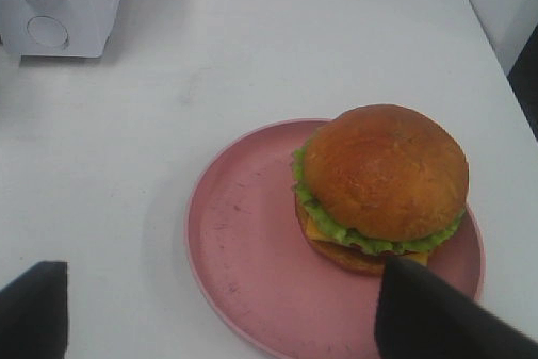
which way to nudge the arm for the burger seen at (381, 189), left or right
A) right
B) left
A
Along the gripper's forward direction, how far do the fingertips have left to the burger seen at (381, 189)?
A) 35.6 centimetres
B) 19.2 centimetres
B
